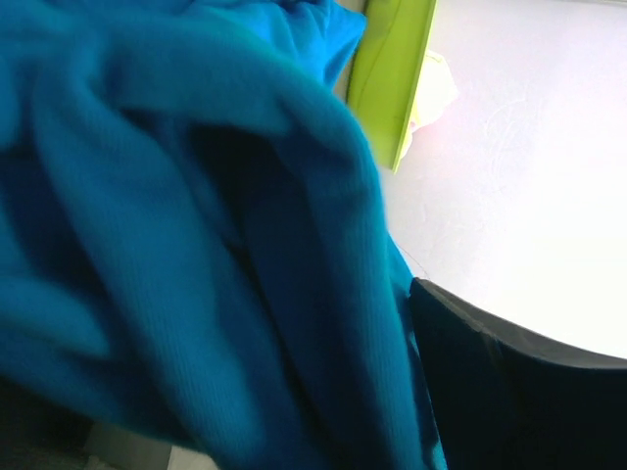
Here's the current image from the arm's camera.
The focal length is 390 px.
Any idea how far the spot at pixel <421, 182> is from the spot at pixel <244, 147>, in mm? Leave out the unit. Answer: 685
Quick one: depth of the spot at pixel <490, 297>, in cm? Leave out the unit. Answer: 73.2
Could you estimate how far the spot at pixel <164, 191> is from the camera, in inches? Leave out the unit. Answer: 3.1
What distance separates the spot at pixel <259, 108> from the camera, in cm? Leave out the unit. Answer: 7.4
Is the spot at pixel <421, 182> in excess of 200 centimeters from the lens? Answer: no
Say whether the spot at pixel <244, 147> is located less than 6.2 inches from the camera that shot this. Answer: yes
